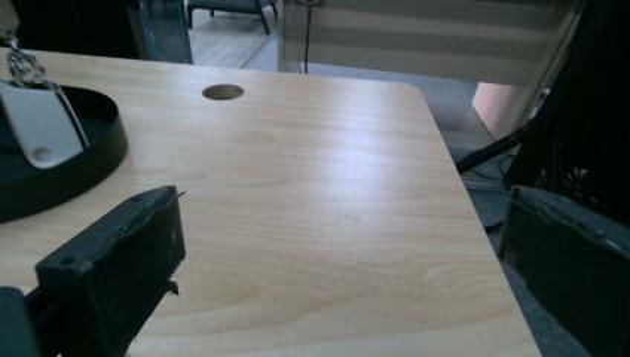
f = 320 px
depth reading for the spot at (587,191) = 115.7 cm.
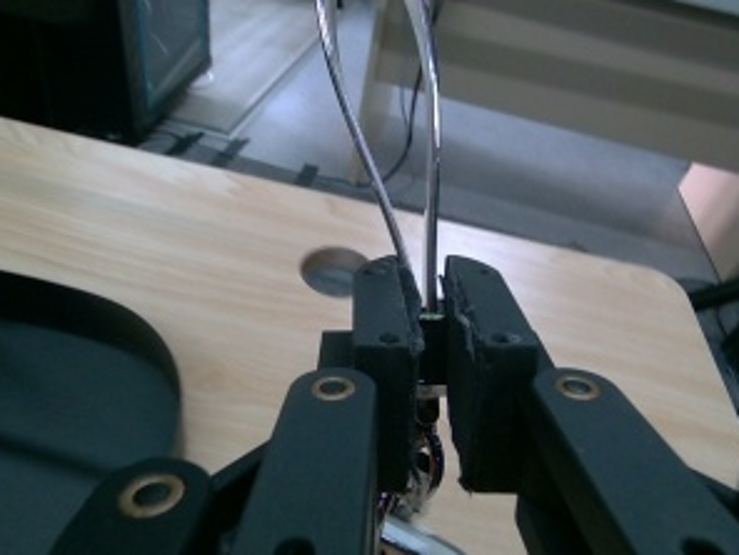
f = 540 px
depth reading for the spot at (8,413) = 23.8 cm.
